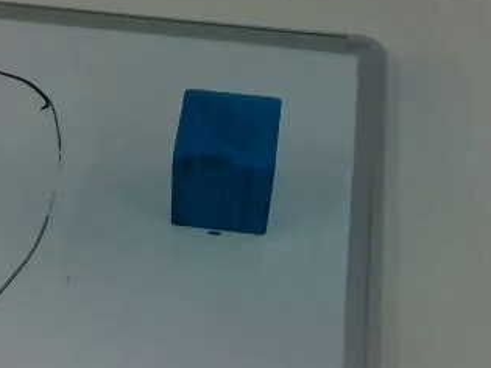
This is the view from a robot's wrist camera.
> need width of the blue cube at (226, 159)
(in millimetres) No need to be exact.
48 millimeters.
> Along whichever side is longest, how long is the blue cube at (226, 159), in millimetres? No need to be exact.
71 millimeters.
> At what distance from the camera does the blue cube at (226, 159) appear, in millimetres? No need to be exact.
444 millimeters.
